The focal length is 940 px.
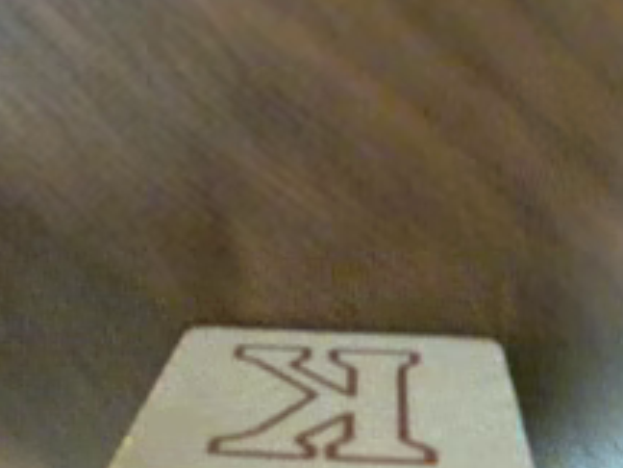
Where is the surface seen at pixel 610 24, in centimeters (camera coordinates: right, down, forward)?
(2.6, -1.8, 8.0)

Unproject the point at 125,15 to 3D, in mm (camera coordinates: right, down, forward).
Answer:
(-17, -19, 83)

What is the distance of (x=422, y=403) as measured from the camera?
0.077m

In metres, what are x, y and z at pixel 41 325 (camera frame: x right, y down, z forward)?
(-0.027, 0.009, 0.093)

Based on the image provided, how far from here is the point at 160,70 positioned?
8.5 cm

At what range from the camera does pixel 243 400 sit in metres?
0.077

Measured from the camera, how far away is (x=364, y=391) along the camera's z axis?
0.079 meters

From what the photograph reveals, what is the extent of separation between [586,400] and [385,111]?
3.4cm

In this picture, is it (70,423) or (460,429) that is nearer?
(460,429)

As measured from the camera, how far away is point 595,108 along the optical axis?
0.082m

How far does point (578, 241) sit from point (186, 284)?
1.46 inches

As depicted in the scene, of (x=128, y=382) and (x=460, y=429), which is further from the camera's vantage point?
(x=128, y=382)

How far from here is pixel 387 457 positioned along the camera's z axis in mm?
69

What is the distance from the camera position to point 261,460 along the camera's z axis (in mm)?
69

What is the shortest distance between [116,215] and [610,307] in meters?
0.047

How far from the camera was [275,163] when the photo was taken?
8.6 cm

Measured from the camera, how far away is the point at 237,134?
8.6 cm

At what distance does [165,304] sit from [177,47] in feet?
0.081

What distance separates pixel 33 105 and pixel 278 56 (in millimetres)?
23

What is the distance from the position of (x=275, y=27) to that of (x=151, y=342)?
0.109ft
